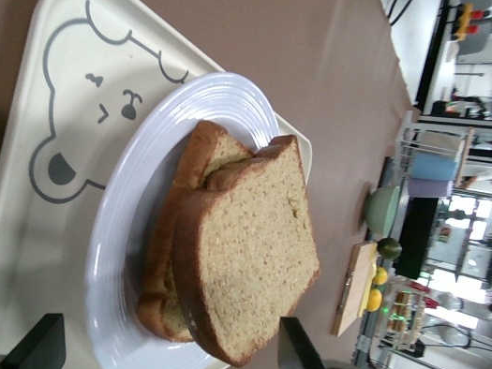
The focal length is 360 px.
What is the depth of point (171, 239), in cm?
21.5
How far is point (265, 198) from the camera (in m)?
0.228
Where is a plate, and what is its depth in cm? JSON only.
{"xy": [147, 365], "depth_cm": 23.2}
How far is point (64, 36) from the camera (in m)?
0.170
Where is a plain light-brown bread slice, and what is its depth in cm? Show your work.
Location: (245, 253)
Edge pixels: (228, 165), (259, 348)
Size in the image = sqrt((259 - 228)^2 + (348 - 165)^2) = 186 px
True size: about 11.2 cm
Depth = focal length * true size / size in the image = 360 * 11.2 / 186 = 21.7 cm
